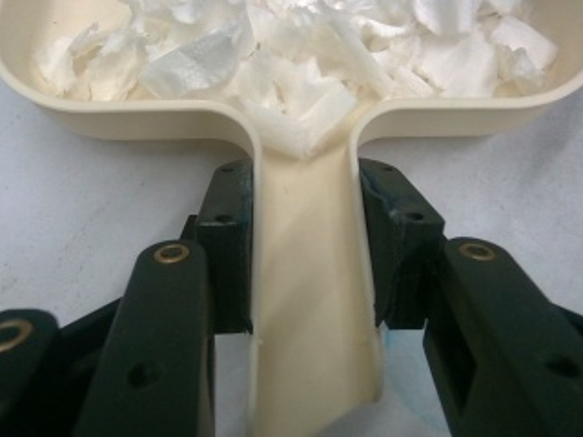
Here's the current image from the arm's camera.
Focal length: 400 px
<question>Compute the depth of the spot at pixel 141,228 in camera coordinates.</question>
<answer>The camera is 12.4 centimeters from the spot at pixel 141,228.</answer>
<question>Looking at this photo, what's the depth of the spot at pixel 204,343?</question>
<answer>5.6 centimeters.</answer>
<question>How far does the spot at pixel 84,275 lie from the point of view of this shot?</question>
<answer>12.0 centimeters from the camera.</answer>
